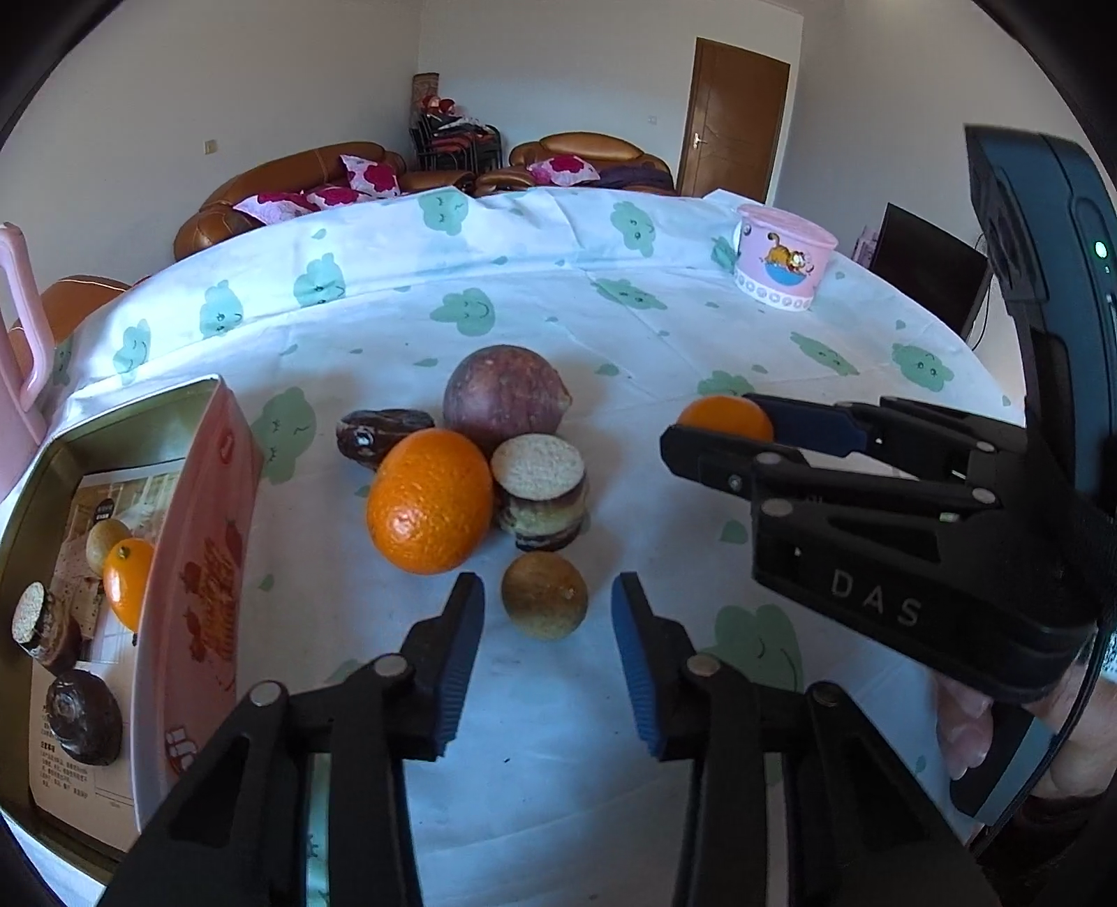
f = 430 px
In a nearest-first ordering of the brownish-green round fruit at <544, 593> and the pink cartoon cup at <785, 250> by distance from the camera, would placing the pink cartoon cup at <785, 250> first be correct or wrong?
Wrong.

If a robot misplaced the brownish-green round fruit at <544, 593> onto the pink cartoon cup at <785, 250>'s location, which direction in the image fixes it, right or left?
Left.

With the photo rotated by two full turns, is the brownish-green round fruit at <544, 593> to the right or left of the pink cartoon cup at <785, 250>?
Left.

